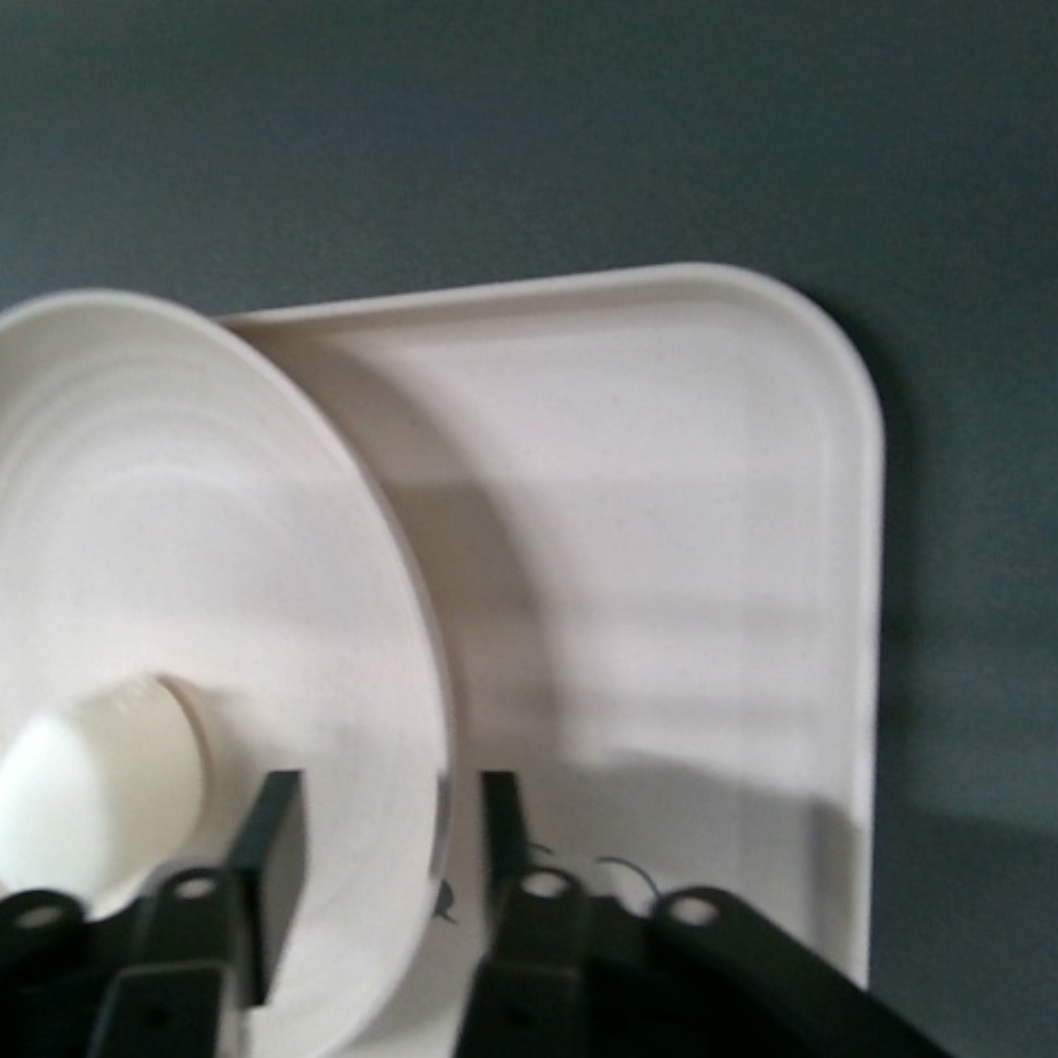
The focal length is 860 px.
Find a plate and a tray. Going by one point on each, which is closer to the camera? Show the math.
Plate: at (120, 501), depth ≈ 23.9 cm
Tray: at (624, 463), depth ≈ 17.4 cm
Depths: 17.4 < 23.9
Answer: tray
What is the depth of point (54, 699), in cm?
26.4
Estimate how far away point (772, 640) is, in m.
0.17
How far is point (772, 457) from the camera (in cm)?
16.0
